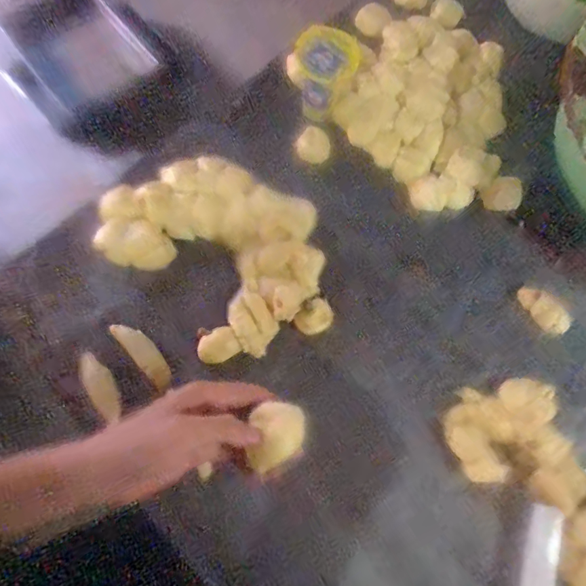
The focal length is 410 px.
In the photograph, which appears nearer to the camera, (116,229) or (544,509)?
(544,509)

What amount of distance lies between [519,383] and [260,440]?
1.019 feet

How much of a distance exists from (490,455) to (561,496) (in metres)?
0.071

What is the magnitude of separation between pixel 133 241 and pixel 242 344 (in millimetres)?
183

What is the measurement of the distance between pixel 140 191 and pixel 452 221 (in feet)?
1.206

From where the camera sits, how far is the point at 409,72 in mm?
517

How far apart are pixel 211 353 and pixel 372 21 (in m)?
0.503

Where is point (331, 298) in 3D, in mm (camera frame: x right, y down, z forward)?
(43, 6, 461)

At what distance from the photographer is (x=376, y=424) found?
443 millimetres

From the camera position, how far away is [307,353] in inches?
17.91

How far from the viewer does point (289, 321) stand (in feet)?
1.498

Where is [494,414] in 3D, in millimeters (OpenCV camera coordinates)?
(212, 128, 436)

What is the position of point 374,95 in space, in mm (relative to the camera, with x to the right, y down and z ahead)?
(101, -246, 516)

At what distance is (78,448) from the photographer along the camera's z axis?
28.3 centimetres

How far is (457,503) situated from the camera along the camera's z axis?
415mm

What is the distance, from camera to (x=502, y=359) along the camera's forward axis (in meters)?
0.456

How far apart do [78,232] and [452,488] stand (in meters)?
0.495

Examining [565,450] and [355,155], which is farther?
[355,155]

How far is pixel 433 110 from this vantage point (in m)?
0.512

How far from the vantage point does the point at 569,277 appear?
19.10 inches

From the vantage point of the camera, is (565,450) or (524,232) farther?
(524,232)
